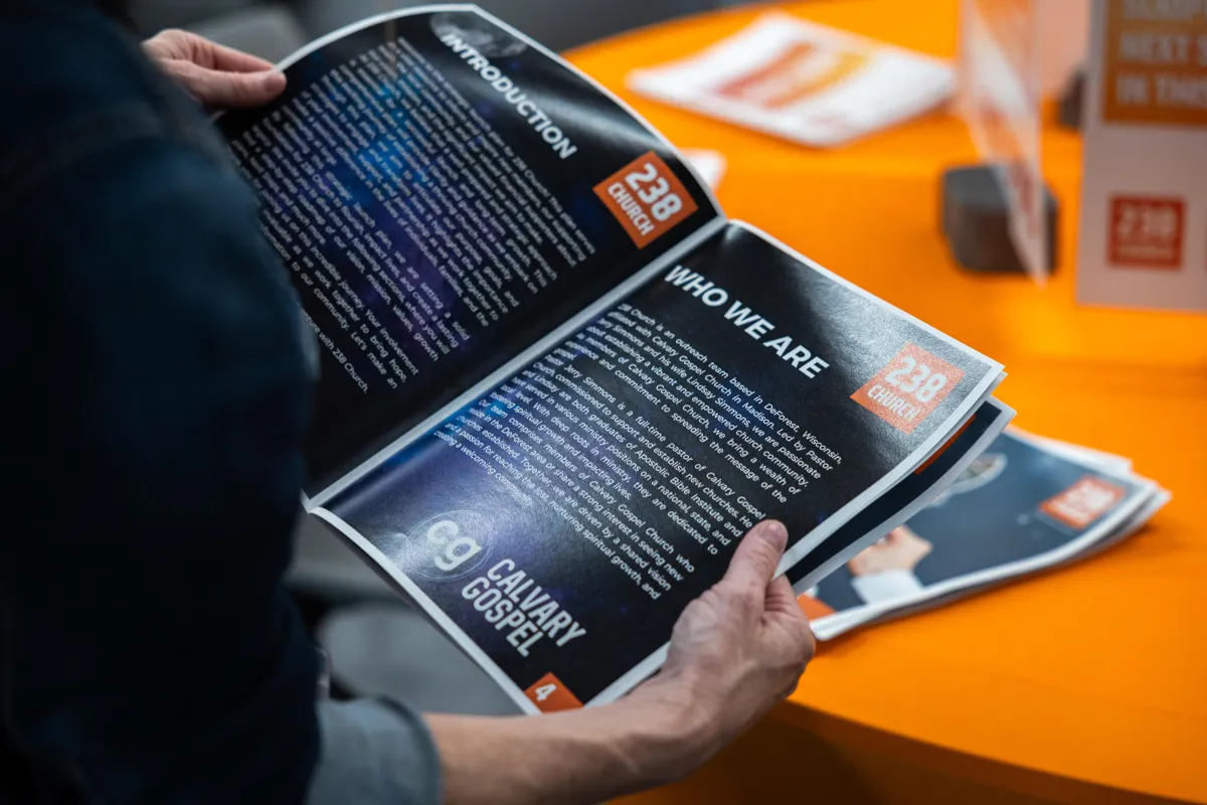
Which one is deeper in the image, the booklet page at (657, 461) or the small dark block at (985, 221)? Looks like the small dark block.
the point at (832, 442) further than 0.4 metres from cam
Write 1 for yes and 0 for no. 1
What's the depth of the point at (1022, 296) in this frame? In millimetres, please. About 1226 millimetres.
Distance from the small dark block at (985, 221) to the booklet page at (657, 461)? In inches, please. 18.4 inches or so.
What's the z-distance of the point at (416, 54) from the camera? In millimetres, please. Somewhere near 1011 millimetres.
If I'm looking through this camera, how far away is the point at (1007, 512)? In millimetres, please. Around 1026 millimetres.
